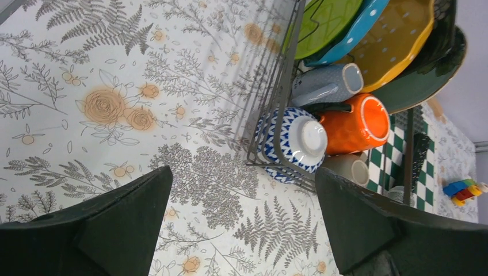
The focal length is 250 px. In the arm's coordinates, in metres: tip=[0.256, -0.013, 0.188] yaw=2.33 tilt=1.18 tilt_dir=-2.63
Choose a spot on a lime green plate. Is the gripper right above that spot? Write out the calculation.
Lime green plate: pixel (325, 20)
Where the gripper would land: (168, 185)
Offset right in the picture ≈ 0.190 m
Offset up in the picture ≈ 0.245 m
Picture right, in the arm's axes = (cos(yaw), sin(yaw)) = (cos(2.33), sin(2.33)) = (-0.688, 0.725)
Picture up, in the arm's axes = (-sin(yaw), cos(yaw)) = (-0.725, -0.688)
Move = offset right × picture right + offset up × picture up = 0.190 × (-0.688, 0.725) + 0.245 × (-0.725, -0.688) = (-0.308, -0.031) m
Goal = tip + move = (0.256, -0.013) + (-0.308, -0.031) = (-0.052, -0.044) m
Length of the move = √((-0.308)² + (-0.031)²) = 0.310 m
Lined up (within 0.02 m)? 0.310 ≥ 0.02, so no
